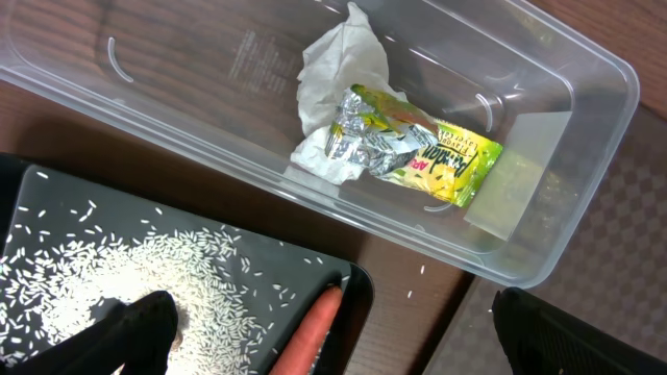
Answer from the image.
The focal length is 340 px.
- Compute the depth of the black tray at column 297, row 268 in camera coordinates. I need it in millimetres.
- 268 mm
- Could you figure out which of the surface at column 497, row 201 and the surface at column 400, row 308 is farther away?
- the surface at column 400, row 308
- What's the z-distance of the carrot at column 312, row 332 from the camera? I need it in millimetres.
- 260 mm
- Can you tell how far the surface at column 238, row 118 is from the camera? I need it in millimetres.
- 251 mm
